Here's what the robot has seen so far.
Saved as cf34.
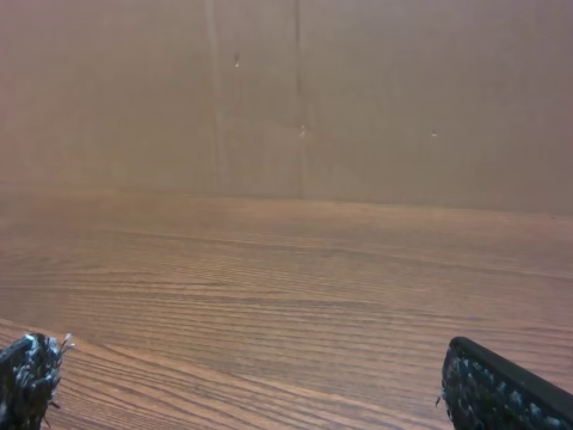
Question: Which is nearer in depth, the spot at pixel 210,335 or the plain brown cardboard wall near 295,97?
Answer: the spot at pixel 210,335

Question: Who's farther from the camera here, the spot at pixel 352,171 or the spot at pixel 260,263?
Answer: the spot at pixel 352,171

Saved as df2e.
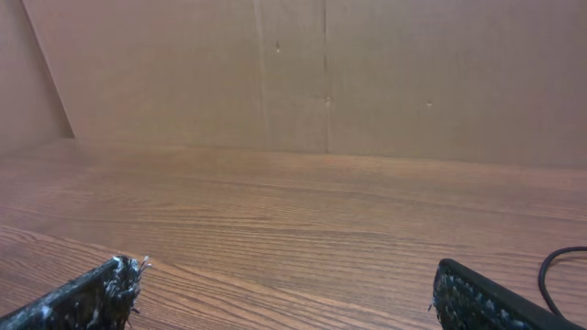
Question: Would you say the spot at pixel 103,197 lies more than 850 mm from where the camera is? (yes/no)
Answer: no

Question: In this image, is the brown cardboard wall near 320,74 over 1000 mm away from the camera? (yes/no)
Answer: no

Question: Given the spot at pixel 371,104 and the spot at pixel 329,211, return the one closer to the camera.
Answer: the spot at pixel 329,211

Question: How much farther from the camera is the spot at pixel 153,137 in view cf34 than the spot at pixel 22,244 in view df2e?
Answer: 251 mm

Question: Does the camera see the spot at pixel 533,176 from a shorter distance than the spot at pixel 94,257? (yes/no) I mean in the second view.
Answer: no

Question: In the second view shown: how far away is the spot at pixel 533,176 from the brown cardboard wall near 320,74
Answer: 413 mm

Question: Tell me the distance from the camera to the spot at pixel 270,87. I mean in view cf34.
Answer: 602 mm

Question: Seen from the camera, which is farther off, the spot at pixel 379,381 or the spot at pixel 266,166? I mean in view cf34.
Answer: the spot at pixel 266,166

